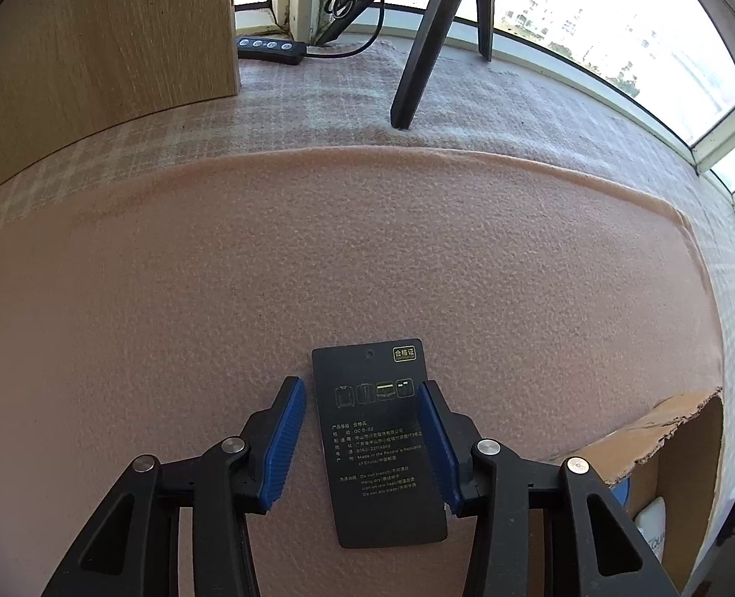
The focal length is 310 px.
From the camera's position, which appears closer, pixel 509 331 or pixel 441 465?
pixel 441 465

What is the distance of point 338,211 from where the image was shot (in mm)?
154

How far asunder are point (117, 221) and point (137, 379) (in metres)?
0.092

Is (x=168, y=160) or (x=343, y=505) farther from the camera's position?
(x=168, y=160)

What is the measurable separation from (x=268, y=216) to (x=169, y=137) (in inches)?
4.17

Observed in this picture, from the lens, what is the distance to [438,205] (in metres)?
0.165

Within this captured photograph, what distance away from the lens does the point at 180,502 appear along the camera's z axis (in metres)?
0.060

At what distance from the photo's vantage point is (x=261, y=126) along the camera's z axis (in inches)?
6.64

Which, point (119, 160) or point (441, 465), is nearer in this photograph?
point (441, 465)

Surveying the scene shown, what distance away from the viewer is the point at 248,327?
5.09 inches

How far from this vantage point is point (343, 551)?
105mm

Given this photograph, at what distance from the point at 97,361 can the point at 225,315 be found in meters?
0.077

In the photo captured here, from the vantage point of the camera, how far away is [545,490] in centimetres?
6.1

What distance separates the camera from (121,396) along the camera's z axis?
0.354 feet

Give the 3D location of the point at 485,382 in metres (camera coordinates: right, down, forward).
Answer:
(0.057, 0.040, 0.139)

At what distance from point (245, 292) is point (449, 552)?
0.518ft

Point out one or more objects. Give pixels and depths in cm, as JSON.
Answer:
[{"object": "flat black tag", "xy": [377, 442], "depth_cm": 12.2}, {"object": "pink cloth", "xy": [410, 242], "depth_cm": 15.5}]

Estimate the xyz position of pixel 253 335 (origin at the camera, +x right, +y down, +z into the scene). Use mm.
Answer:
(-49, 16, 129)
